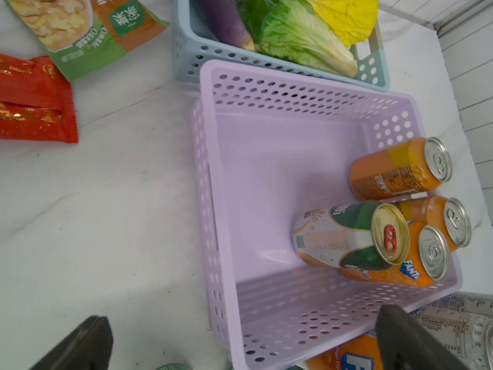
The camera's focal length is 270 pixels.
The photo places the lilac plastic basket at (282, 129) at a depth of 37 cm.
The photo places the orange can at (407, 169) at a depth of 32 cm.
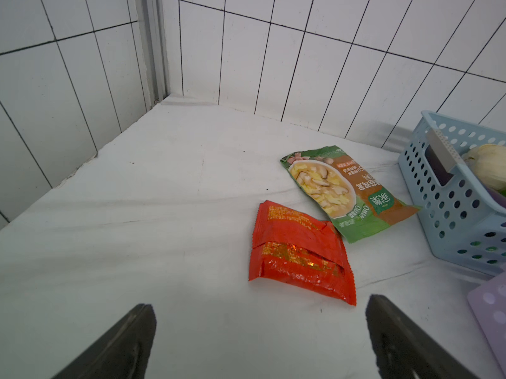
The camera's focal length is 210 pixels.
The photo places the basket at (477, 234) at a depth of 20 cm.
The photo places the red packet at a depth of 18 cm.
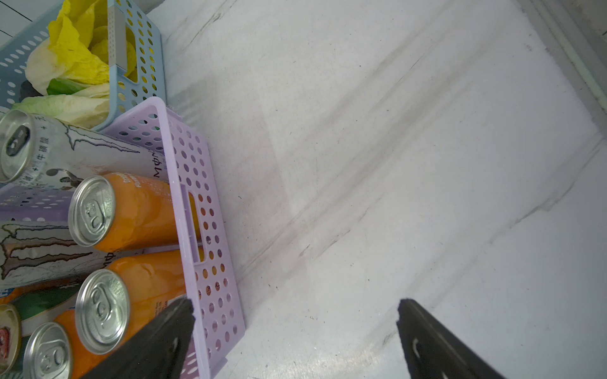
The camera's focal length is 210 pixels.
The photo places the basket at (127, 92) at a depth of 25 cm.
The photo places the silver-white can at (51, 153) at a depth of 16 cm.
